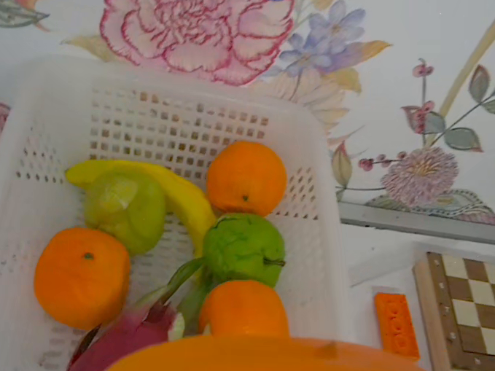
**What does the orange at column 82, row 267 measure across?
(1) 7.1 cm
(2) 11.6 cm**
1

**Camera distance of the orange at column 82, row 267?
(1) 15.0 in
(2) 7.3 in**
1

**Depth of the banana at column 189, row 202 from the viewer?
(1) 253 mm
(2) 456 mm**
2

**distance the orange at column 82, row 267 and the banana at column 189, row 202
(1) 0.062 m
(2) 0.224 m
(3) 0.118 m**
3

